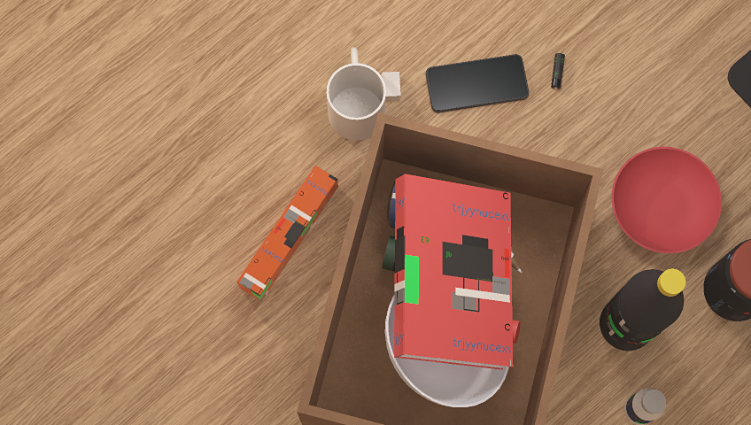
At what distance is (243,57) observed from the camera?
2.068 meters

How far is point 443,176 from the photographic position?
202.5 centimetres

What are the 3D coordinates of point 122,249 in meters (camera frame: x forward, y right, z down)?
(1.999, -0.351, 0.051)

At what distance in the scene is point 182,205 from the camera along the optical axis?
6.611 ft

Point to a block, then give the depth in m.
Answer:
(391, 85), 2.039 m

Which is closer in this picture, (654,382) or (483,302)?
(483,302)

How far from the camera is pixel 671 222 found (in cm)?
201.1

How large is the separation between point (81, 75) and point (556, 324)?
2.520 ft

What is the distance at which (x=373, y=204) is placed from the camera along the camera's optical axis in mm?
2015

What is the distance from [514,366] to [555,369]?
0.566 feet

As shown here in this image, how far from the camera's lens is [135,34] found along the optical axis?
6.808 ft

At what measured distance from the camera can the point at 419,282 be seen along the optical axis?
1.781 metres

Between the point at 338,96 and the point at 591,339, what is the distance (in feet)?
1.614

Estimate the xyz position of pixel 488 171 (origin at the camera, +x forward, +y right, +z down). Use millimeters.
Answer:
(1957, 153, -56)

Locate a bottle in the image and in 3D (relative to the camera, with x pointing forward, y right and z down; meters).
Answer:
(643,308), at (1.768, 0.328, 0.118)

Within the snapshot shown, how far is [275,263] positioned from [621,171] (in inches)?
19.43

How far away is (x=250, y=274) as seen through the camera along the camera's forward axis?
1.948 meters
